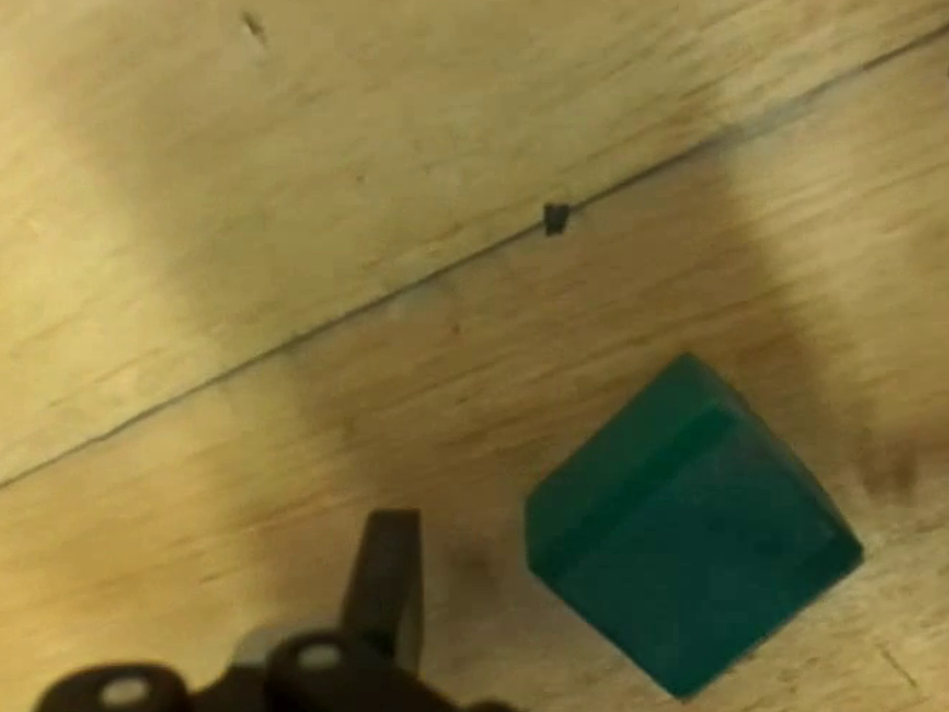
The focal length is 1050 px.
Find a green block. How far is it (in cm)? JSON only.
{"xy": [692, 540], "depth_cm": 15.5}
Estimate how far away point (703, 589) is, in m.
0.158
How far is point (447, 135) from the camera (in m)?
0.170
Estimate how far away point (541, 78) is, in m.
0.166
